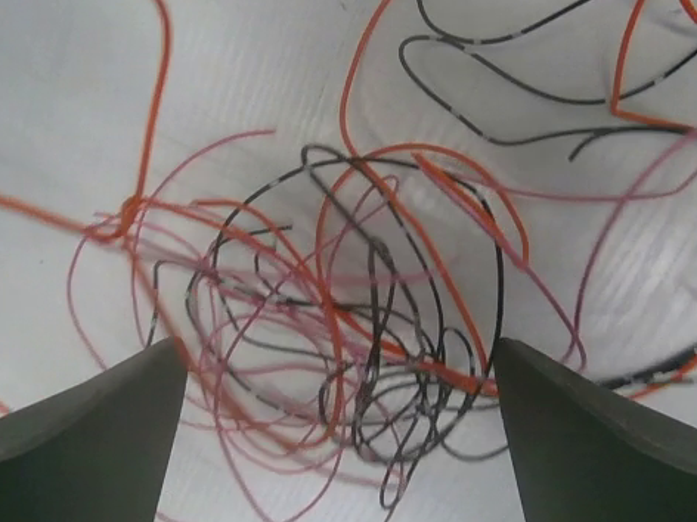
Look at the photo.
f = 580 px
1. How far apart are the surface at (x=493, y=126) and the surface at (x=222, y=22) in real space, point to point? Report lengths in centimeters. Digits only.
10.3
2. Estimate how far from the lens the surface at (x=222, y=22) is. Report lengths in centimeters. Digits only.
21.0
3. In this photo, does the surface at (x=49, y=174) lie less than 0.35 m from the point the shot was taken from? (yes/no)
yes
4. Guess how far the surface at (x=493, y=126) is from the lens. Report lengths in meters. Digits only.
0.188
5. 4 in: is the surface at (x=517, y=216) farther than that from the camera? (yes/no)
yes
